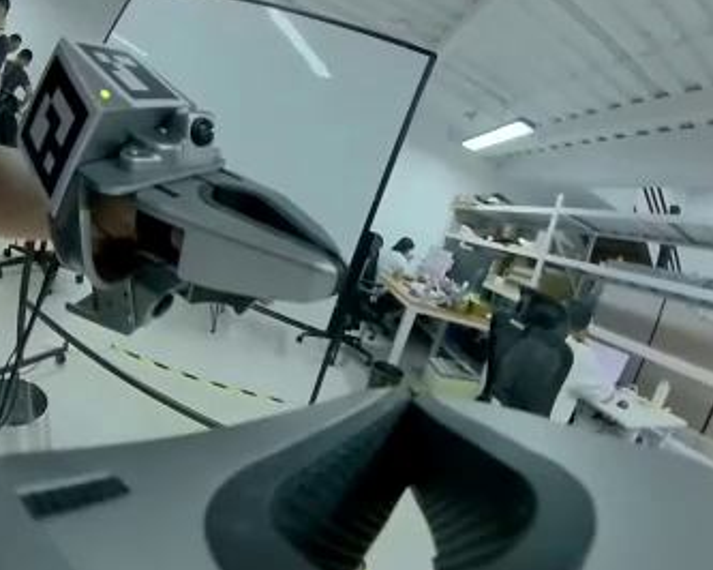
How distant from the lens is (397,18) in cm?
212.0

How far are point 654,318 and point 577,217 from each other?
1.615m

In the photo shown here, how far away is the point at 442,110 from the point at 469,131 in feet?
1.659

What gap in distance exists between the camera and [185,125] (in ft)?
0.543

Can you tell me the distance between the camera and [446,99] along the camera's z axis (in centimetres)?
321.3

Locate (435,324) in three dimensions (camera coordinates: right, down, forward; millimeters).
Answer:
(961, 506, 3934)

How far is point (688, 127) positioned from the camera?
1630 mm

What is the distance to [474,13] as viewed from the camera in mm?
1554

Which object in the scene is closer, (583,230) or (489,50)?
(489,50)

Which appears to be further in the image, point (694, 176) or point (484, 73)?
point (484, 73)

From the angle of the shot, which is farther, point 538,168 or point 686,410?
point 538,168

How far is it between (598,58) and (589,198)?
2.108 metres

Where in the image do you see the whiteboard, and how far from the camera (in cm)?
(272, 148), 86.0 cm

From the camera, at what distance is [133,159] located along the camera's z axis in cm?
13.9

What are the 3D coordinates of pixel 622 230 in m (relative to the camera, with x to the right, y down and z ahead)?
(2.148, -0.366, 2.075)

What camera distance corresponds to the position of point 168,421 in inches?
56.83

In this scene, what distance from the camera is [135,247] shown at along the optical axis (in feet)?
0.530

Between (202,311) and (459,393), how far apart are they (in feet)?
7.390
